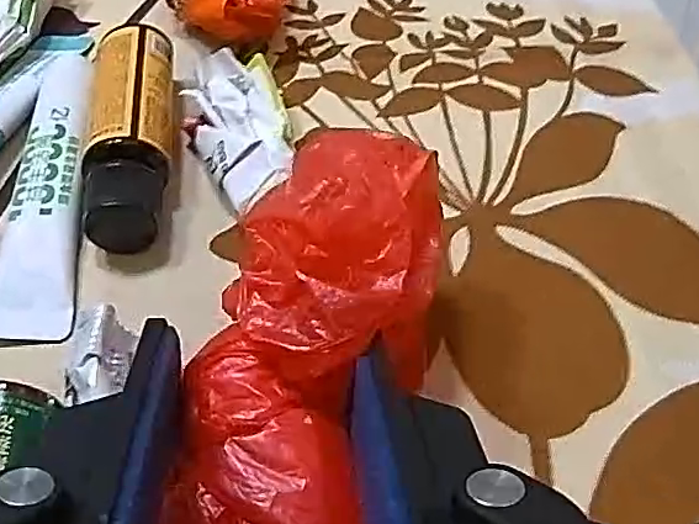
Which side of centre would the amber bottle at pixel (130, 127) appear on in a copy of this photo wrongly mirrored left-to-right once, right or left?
right

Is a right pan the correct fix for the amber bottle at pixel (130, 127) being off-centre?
no

